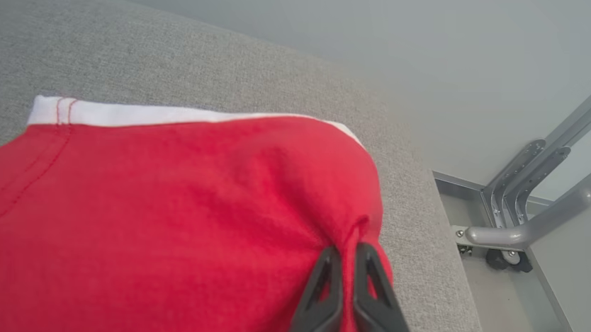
Does the bench at [172, 62] fall at a range of less than 62 cm from the camera? Yes or no?
=> Yes.
how far away is the folded red garment at [103, 261] from the camera in this shot
=> Roughly 12.3 cm.
Depth check: is the surface at [67, 190] in front of the surface at [173, 61] from the camera's point of view? Yes or no?
=> Yes.
Nearer to camera: the surface at [59, 203], or the surface at [190, 72]?
=> The surface at [59, 203].
Report the depth value at the surface at [464, 83].
=> Roughly 62.0 cm.
Find the distance between the surface at [259, 212] and the camera.
=> Roughly 12.4 cm.
How far away from the viewer does the surface at [546, 39] sit?
=> Roughly 55.0 cm.
Taking depth into account, what's the distance between the folded red garment at [103, 261] and the bench at [172, 62]?
=> Roughly 18.0 cm.
